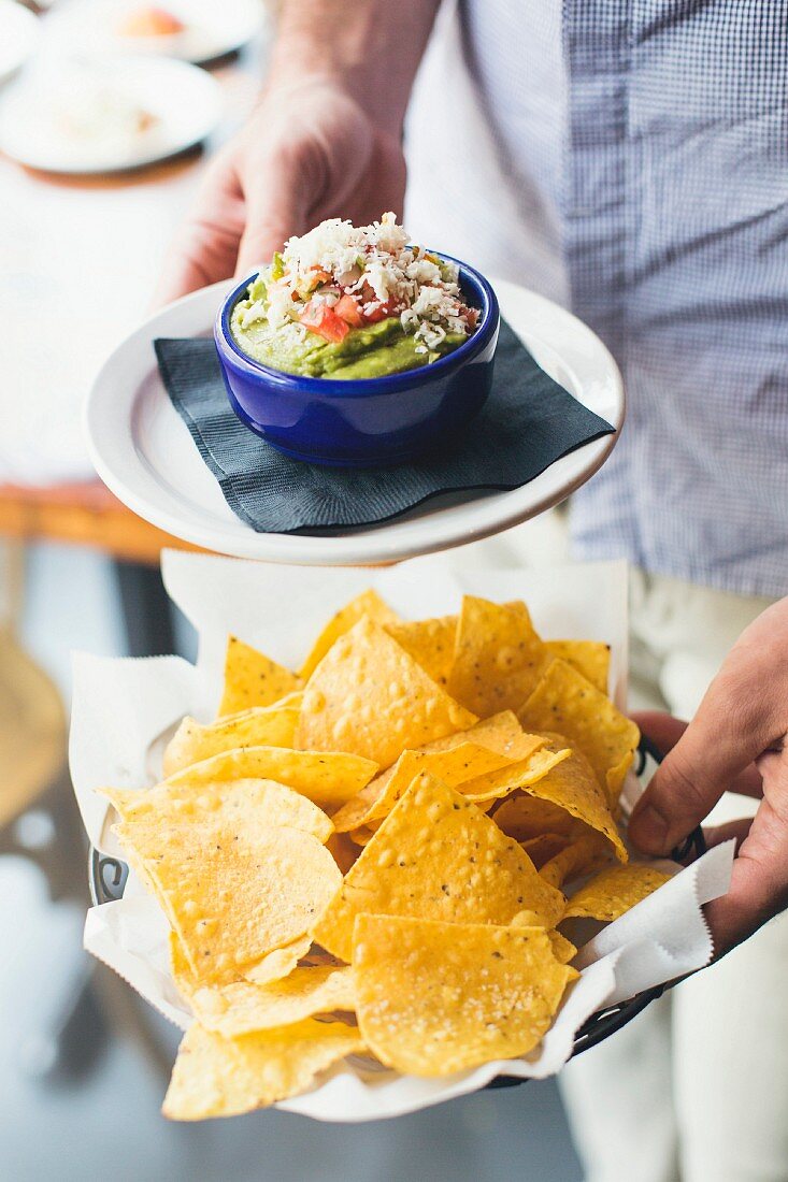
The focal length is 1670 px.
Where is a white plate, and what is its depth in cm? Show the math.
Position in the image: (203, 512)
Endpoints: (95, 460), (620, 427)
Apparent size = √((620 − 95)² + (460 − 427)²) = 526 px
Real size ≈ 20.5 cm
Distance = focal length × real size / apparent size = 1670 × 20.5 / 526 = 65.1 cm
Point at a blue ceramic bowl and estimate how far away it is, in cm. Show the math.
Position in the image: (363, 402)
Endpoints: (233, 409), (491, 380)
Apparent size = √((491 − 233)² + (409 − 380)²) = 260 px
Real size ≈ 9.9 cm
Distance = focal length × real size / apparent size = 1670 × 9.9 / 260 = 63.6 cm
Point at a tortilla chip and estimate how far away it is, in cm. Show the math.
Position in the image: (437, 870)
Endpoints: (342, 884), (529, 859)
Apparent size = √((529 − 342)² + (884 − 859)²) = 189 px
Real size ≈ 7.3 cm
Distance = focal length × real size / apparent size = 1670 × 7.3 / 189 = 64.5 cm
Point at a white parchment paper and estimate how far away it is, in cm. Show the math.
Position in the image: (287, 631)
Endpoints: (80, 654), (700, 967)
Apparent size = √((700 − 80)² + (967 − 654)²) = 695 px
Real size ≈ 30.5 cm
Distance = focal length × real size / apparent size = 1670 × 30.5 / 695 = 73.3 cm
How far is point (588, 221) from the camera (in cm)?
79.6
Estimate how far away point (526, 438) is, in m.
0.654
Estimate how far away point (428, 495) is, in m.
0.625
